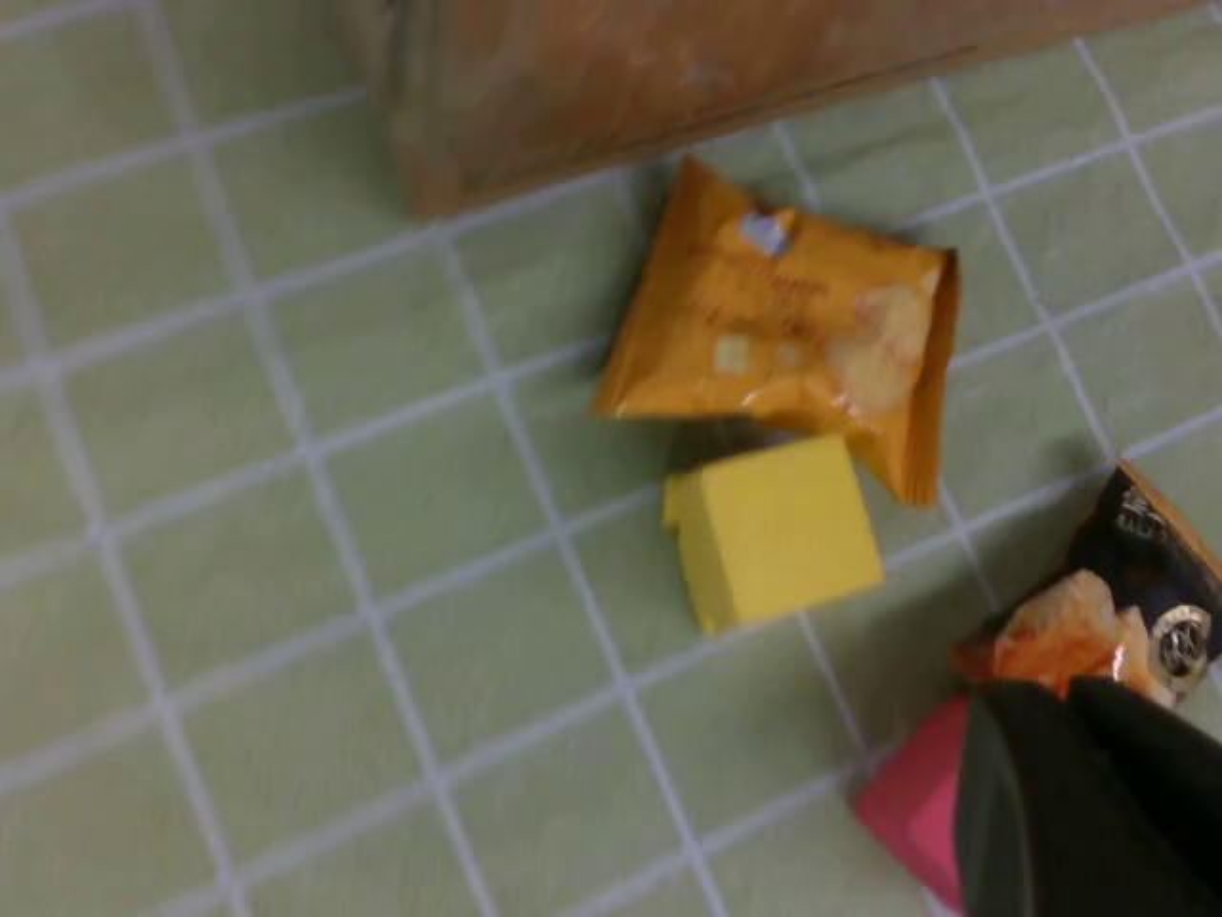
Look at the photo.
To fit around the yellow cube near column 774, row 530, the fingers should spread 44 mm.
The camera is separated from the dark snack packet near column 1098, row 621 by 274 mm.
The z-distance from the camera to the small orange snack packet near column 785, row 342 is 271 mm.
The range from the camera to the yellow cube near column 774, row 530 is 250 mm.
